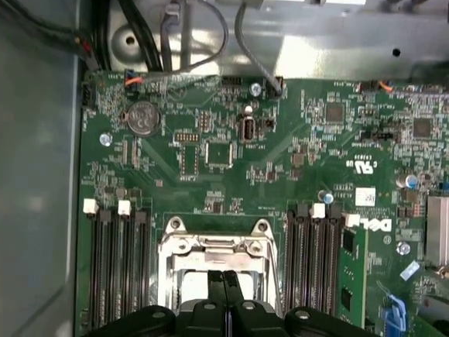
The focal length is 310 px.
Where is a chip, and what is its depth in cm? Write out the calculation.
Pixel: (422, 125)
Endpoints: (422, 118), (422, 137)
Apparent size = 137 − 118 = 19 px
True size ≈ 1.3 cm
Depth = focal length × true size / apparent size = 310 × 1.3 / 19 = 21.2 cm
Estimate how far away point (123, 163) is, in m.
0.196
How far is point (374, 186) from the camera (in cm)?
19.7
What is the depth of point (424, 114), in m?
0.198
